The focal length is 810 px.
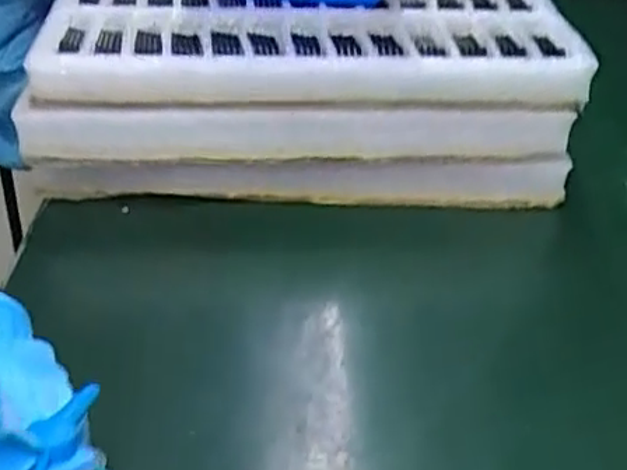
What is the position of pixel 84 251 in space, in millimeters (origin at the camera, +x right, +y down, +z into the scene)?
(-149, 10, 522)

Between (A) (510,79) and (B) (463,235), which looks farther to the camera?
(B) (463,235)

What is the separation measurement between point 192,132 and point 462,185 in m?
0.167

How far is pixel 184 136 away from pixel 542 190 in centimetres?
22.0

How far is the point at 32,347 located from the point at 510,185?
12.21 inches

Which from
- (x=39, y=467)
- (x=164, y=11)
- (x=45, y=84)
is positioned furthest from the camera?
(x=164, y=11)

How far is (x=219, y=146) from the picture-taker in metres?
0.472

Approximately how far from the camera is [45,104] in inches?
18.12

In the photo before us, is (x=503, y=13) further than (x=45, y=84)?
Yes

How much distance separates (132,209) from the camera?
19.78 inches

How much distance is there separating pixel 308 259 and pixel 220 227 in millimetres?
62

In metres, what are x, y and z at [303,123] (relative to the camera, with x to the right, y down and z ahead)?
(-0.006, -0.065, 0.469)

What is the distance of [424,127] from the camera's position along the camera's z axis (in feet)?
1.545

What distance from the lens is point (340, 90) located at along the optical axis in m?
0.461

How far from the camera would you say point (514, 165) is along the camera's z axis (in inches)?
19.15

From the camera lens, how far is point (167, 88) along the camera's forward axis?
0.450 metres

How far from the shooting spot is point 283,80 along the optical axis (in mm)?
454

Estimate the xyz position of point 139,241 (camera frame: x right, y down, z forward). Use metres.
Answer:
(-0.113, 0.004, 0.520)

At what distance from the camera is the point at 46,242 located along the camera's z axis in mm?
513

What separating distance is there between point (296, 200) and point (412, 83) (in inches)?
4.05

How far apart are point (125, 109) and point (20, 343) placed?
0.205m

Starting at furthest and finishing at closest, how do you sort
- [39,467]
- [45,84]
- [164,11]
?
[164,11]
[45,84]
[39,467]

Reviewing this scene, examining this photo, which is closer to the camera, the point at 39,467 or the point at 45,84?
the point at 39,467
